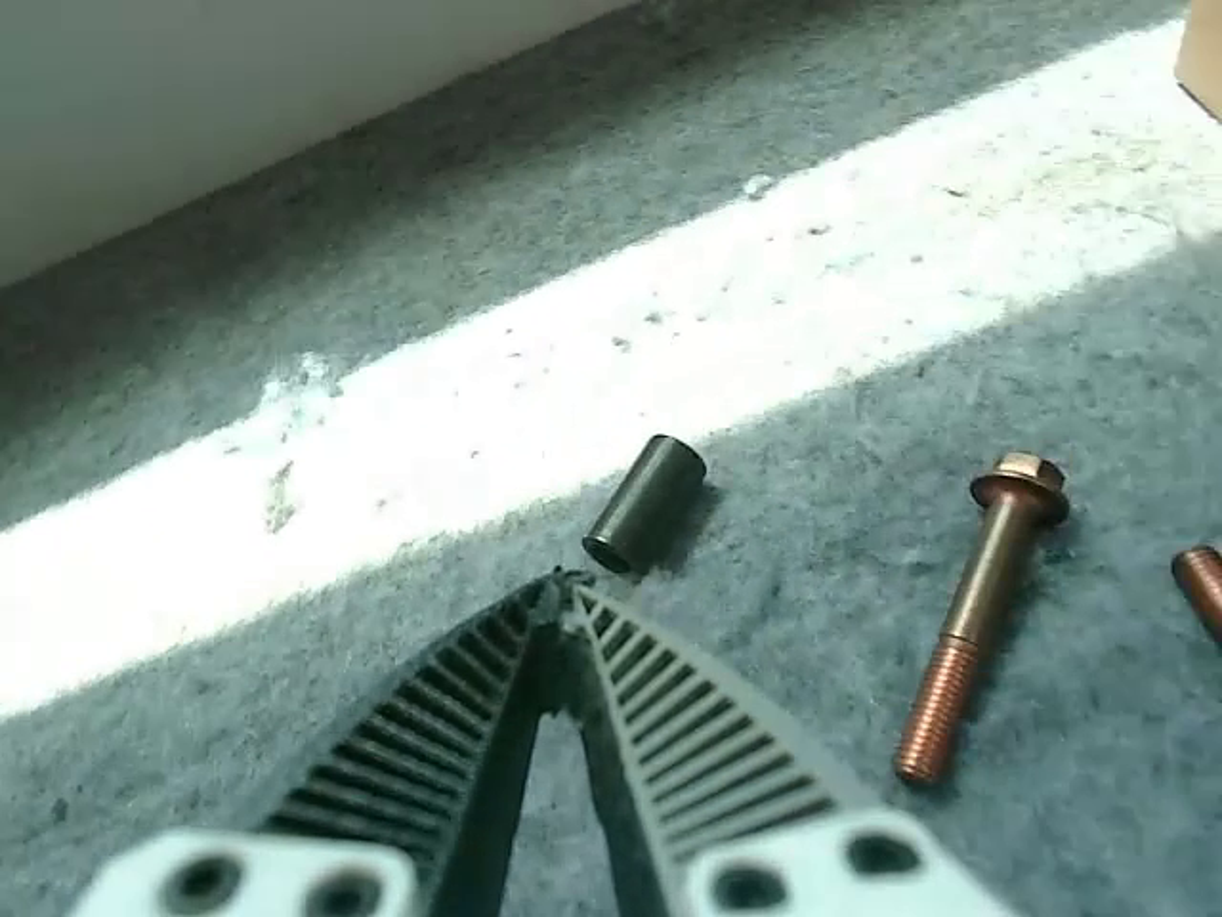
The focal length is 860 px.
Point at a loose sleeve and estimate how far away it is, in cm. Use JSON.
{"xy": [642, 505], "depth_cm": 21.5}
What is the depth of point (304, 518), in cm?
27.0
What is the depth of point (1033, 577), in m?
0.189
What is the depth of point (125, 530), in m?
0.293
